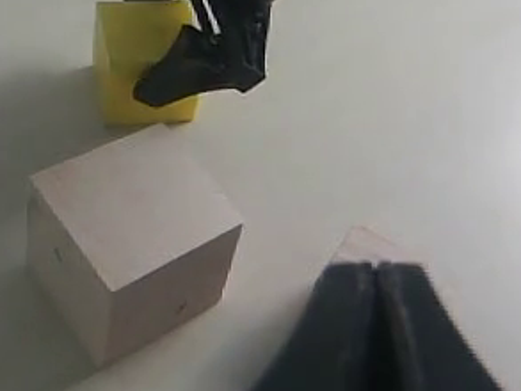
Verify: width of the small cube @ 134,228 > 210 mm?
no

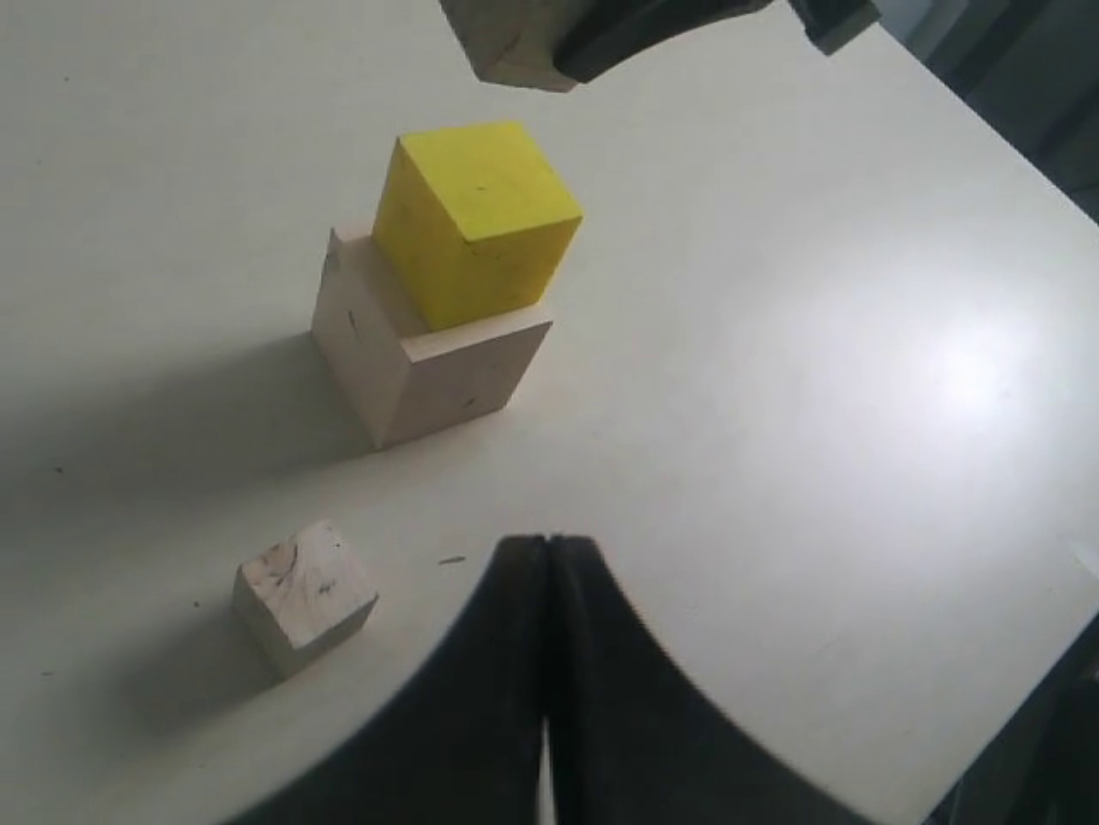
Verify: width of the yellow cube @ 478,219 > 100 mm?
no

